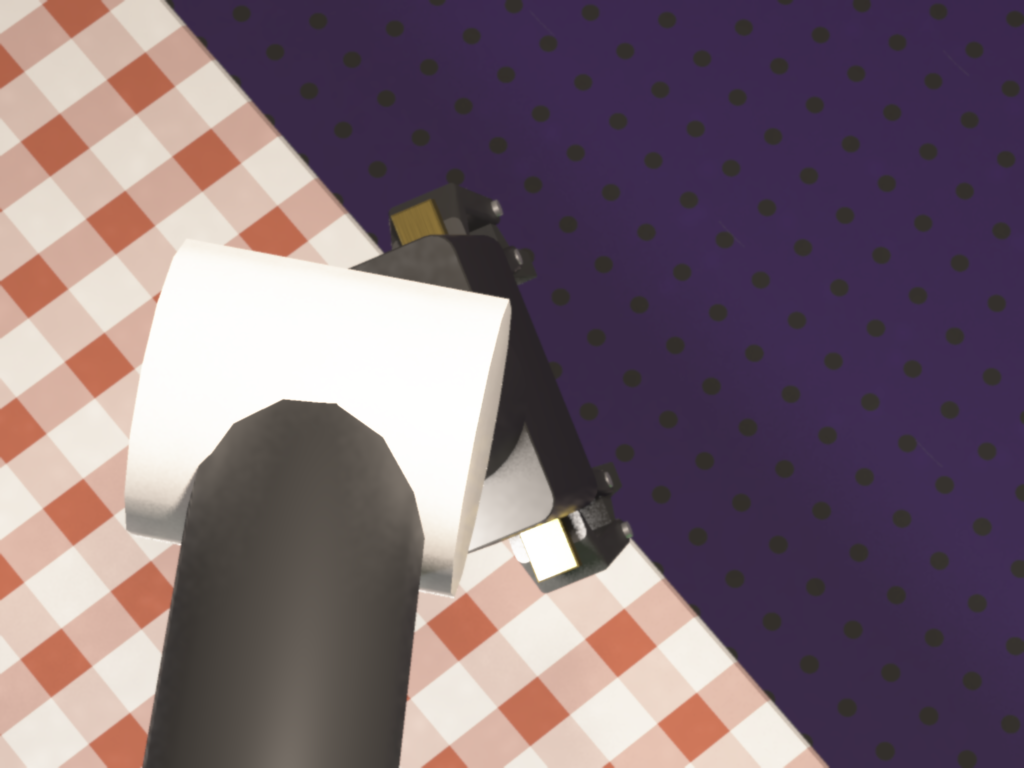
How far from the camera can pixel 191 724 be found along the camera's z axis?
834 mm

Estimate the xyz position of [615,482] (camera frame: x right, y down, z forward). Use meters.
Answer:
(0.030, 0.028, 1.191)

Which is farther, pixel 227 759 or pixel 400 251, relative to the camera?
pixel 400 251

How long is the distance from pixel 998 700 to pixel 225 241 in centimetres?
102.1

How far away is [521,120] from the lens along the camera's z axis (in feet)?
8.610

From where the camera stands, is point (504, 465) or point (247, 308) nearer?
point (247, 308)

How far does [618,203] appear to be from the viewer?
2.605m

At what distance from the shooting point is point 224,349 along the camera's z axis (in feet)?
2.965

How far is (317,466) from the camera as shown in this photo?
88.5 centimetres

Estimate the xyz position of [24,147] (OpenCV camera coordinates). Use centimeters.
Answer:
(-18.8, -9.1, 160.1)

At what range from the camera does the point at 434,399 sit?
90.0 centimetres

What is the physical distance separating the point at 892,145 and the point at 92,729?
3.946 ft

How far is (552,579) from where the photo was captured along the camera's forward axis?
1.125m

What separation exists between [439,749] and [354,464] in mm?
640

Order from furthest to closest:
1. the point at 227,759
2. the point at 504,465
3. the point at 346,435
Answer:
1. the point at 504,465
2. the point at 346,435
3. the point at 227,759

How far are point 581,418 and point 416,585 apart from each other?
166.4 cm

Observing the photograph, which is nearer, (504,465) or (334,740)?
(334,740)

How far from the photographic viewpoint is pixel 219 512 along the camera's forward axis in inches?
34.67

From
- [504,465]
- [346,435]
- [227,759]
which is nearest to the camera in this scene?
[227,759]

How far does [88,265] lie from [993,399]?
1082 millimetres

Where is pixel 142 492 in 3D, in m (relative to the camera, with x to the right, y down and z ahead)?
(-0.081, 0.024, 0.911)

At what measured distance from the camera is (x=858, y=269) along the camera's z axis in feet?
8.503

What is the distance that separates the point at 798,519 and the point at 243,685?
171.3 centimetres
